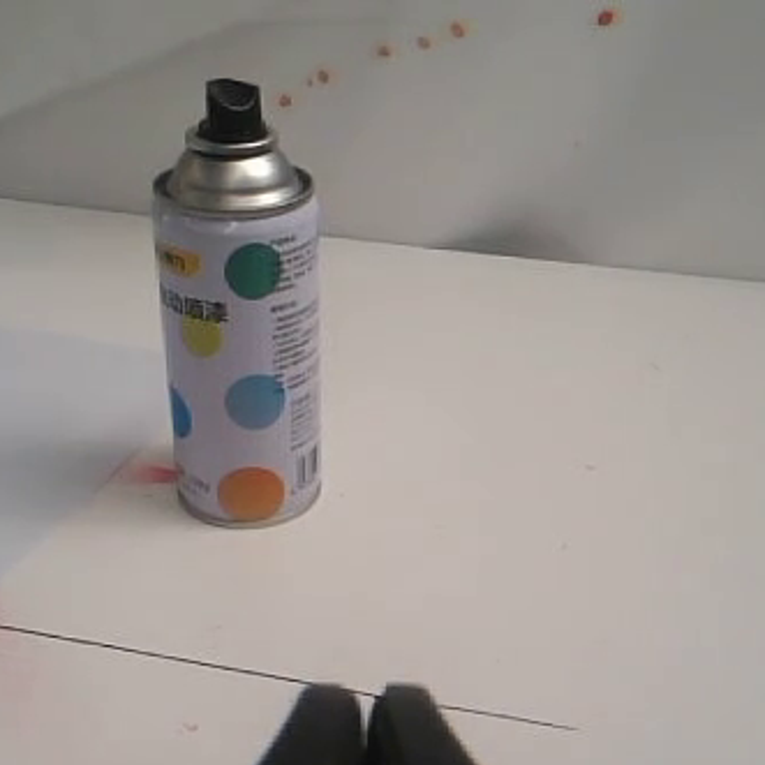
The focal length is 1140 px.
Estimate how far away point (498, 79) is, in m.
0.653
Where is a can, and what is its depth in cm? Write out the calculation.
Position in the image: (236, 347)
Opposite edges: (235, 79), (235, 525)
Apparent span = 525 - 79 = 446 px
Actual span: about 16.8 cm
Distance from the camera = focal length * actual span / apparent span = 1140 * 16.8 / 446 = 42.9 cm
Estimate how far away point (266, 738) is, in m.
0.367
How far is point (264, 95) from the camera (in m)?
0.690
